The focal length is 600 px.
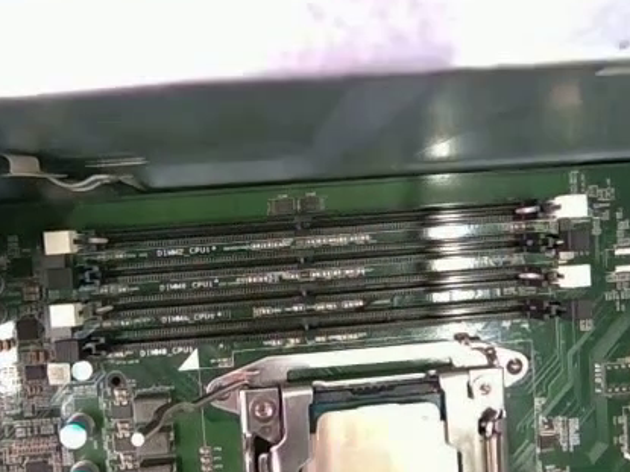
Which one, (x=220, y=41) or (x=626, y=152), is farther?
(x=626, y=152)

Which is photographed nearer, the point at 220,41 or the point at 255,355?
the point at 220,41

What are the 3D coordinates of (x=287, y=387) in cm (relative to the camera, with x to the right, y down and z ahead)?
(-0.8, 4.7, 18.2)

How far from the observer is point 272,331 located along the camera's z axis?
18.7 centimetres

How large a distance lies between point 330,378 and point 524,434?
68 millimetres

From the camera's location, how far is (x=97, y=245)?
17.6 centimetres

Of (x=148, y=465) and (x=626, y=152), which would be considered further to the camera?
(x=626, y=152)

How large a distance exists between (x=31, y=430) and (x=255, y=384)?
71 mm

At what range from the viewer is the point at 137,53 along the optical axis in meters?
0.037

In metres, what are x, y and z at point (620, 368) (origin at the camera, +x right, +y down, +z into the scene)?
(0.101, 0.044, 0.205)

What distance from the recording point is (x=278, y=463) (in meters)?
0.180

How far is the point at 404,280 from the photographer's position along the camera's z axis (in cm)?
19.2

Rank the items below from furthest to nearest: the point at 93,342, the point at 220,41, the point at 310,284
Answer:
1. the point at 310,284
2. the point at 93,342
3. the point at 220,41

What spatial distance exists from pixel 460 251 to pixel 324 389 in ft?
0.201

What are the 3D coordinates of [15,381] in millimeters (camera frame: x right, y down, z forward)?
(-92, 45, 175)

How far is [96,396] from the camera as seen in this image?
0.179 meters

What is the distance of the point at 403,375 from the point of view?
0.191 m

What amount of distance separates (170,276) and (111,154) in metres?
0.055

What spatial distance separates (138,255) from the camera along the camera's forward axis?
180mm

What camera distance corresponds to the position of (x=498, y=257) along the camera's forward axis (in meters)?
0.196

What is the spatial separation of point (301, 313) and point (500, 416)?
2.81 inches

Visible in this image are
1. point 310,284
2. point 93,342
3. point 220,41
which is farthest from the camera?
point 310,284
